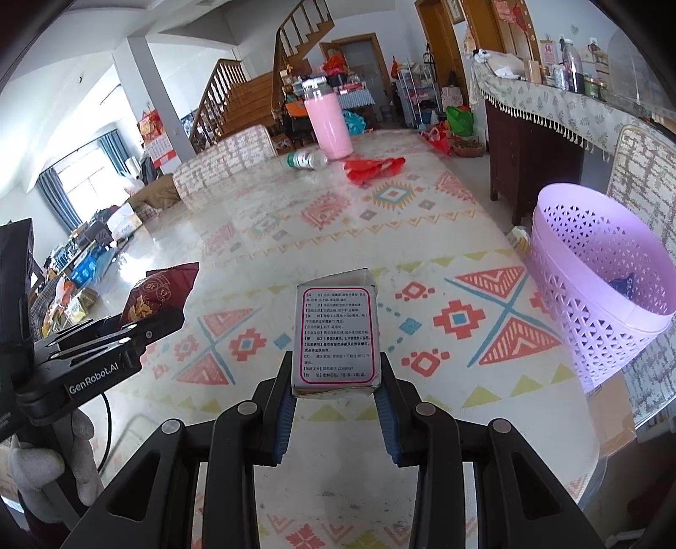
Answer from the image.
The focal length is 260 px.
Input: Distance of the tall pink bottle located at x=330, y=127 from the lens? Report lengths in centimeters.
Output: approximately 44.9 cm
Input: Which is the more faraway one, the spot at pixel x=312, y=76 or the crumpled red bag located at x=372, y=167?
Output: the spot at pixel x=312, y=76
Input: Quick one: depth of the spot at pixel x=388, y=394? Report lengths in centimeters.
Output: approximately 8.3 cm
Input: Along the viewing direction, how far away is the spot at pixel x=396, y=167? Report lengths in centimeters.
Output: approximately 36.6 cm
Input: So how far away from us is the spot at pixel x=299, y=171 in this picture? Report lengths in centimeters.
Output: approximately 51.8 cm
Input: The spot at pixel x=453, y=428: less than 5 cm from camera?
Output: no
